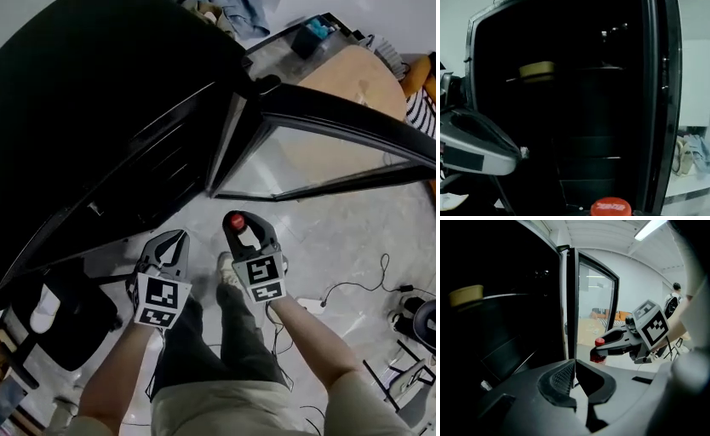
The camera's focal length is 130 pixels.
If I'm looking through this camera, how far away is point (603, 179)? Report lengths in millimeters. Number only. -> 539
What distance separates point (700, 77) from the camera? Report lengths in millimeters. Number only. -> 763
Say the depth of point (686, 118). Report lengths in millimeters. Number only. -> 787
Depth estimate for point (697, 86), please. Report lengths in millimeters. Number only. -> 768
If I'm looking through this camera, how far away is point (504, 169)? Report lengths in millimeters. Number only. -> 121
